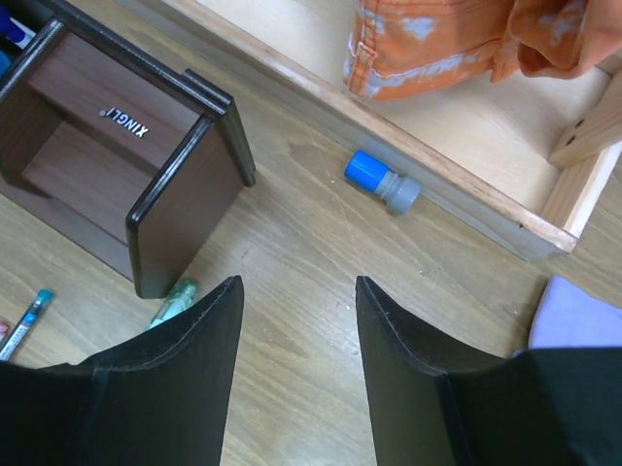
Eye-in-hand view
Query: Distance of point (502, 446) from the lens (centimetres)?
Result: 4.3 centimetres
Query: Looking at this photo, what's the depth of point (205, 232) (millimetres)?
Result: 315 millimetres
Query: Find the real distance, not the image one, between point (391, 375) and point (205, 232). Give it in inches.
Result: 10.1 inches
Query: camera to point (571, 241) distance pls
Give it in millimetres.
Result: 301 millimetres
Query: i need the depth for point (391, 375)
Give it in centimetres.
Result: 8.5 centimetres
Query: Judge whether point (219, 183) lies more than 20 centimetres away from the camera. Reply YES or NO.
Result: YES
